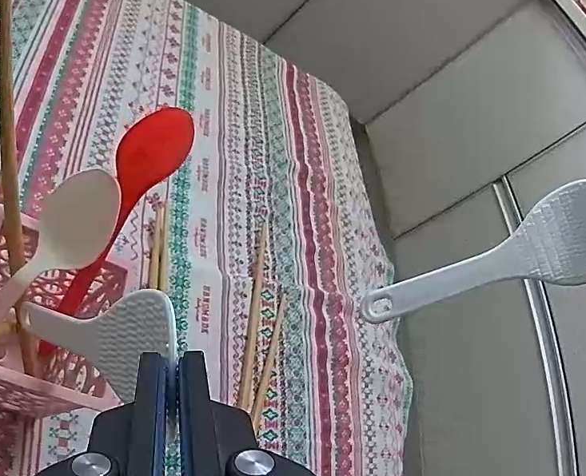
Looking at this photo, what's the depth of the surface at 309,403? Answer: 43.1 centimeters.
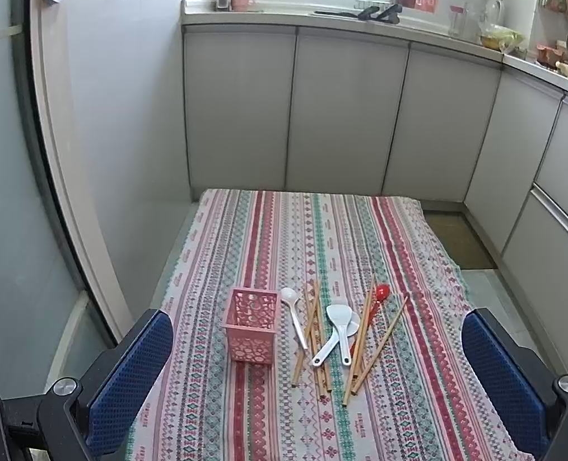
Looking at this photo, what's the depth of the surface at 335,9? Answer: 139.4 centimeters.
